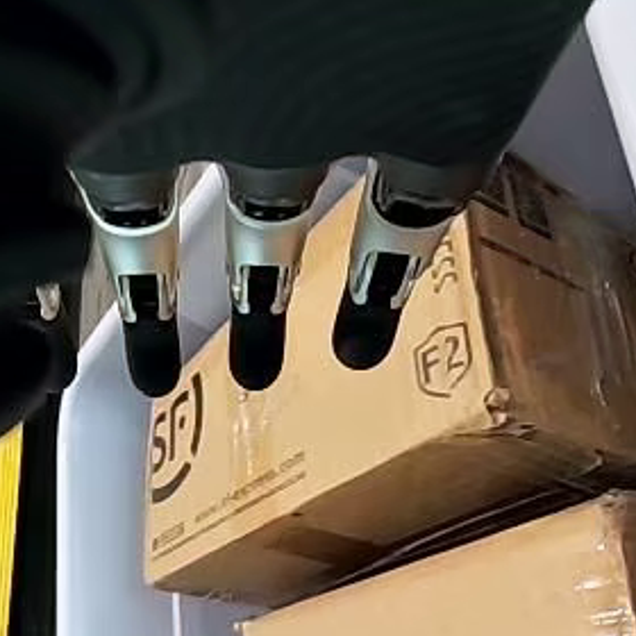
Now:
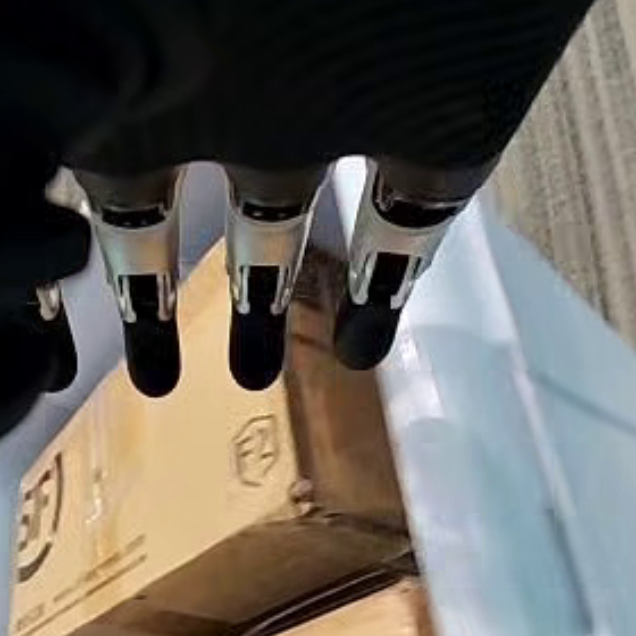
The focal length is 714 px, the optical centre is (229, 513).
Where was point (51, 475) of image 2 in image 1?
[188, 397]
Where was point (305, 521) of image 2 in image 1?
[496, 432]
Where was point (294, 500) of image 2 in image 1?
[489, 410]
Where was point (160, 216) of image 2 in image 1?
on the gripper
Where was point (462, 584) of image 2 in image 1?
out of view
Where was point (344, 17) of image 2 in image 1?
on the gripper
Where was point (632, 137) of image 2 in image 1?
out of view
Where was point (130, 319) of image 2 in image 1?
on the gripper
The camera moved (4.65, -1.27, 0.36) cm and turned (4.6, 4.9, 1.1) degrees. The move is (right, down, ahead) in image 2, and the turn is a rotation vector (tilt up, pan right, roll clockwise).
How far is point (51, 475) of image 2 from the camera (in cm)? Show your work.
Match in image 1: (188, 397)
Lens distortion: small
With the camera's turn undone = (188, 397) rotated by (-4.6, -4.9, -1.1) degrees = (125, 456)
Disparity in x = 125 - 51 = 74 px
Pixels from centre = 125 - 229 = -104 px
Depth = (focal length * move right - pixels from centre * move ahead) / disparity = (714 * 4.65 - (-104) * 0.36) / 74 = (3320.1 - (-37.44)) / 74 = 3357.54 / 74 = 45.4 cm
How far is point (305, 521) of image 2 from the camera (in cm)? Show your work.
Match in image 1: (496, 432)
Lens distortion: small
With the camera's turn undone = (496, 432) rotated by (-4.6, -4.9, -1.1) degrees = (426, 487)
Disparity in x = 426 - 305 = 121 px
Pixels from centre = 426 - 229 = 197 px
Depth = (focal length * move right - pixels from centre * move ahead) / disparity = (714 * 4.65 - 197 * 0.36) / 121 = (3320.1 - 70.92) / 121 = 3249.18 / 121 = 26.9 cm
